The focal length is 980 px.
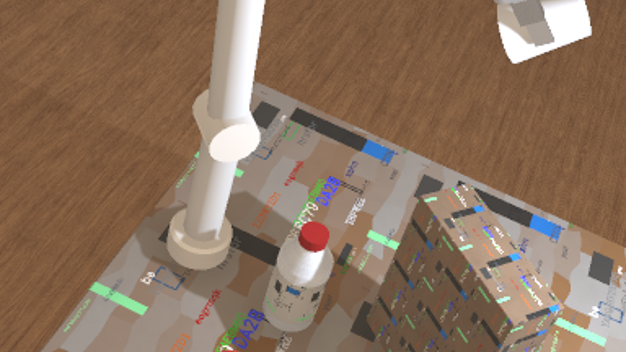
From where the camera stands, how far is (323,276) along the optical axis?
1.028 meters

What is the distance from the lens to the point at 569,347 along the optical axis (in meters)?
1.158

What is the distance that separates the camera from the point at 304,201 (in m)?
1.224

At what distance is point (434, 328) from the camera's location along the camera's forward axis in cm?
99.9

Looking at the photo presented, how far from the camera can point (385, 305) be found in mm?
1074

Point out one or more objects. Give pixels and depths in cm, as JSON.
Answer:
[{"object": "box", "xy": [460, 312], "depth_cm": 95.3}, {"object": "bottle", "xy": [299, 279], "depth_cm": 102.3}]

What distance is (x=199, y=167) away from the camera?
3.379 ft

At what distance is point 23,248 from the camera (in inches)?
73.84

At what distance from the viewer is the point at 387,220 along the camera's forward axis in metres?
1.233
